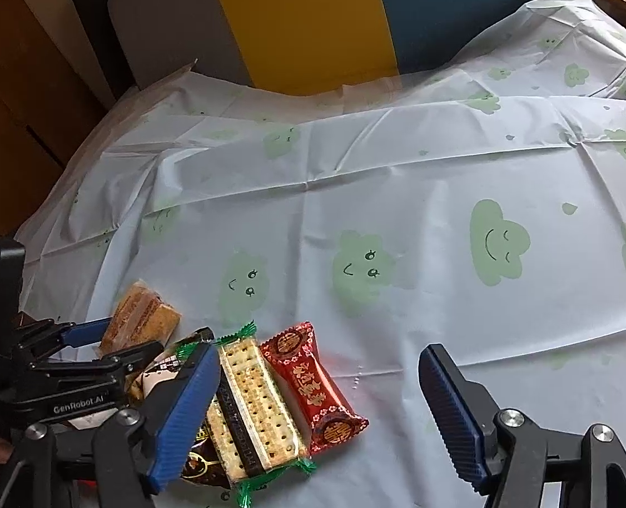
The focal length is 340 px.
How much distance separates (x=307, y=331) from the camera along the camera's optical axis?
209 mm

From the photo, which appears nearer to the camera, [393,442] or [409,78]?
[393,442]

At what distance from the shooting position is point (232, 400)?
0.181m

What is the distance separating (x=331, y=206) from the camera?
0.273 meters

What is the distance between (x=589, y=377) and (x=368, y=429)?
13.6 centimetres

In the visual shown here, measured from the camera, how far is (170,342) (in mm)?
251

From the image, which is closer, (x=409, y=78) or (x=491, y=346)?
(x=491, y=346)

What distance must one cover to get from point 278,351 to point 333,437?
0.207 ft

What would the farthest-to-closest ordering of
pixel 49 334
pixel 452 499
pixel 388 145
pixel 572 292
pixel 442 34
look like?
pixel 442 34 → pixel 388 145 → pixel 49 334 → pixel 572 292 → pixel 452 499

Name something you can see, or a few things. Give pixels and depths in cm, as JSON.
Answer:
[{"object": "pale tablecloth", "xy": [487, 158], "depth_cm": 24.8}, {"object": "red candy bar", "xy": [313, 388], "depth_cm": 18.3}, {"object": "cracker pack", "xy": [251, 405], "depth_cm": 18.1}]

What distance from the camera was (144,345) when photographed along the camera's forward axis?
0.220m

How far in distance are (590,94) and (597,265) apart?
34.5 centimetres

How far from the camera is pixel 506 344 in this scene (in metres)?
0.172

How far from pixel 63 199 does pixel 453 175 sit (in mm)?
619

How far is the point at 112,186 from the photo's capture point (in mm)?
442

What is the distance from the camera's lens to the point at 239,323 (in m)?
0.241

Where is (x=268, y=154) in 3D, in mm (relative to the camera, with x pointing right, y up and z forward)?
(-45, 102, 338)

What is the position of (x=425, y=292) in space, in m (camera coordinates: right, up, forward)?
(0.071, -0.024, 0.209)
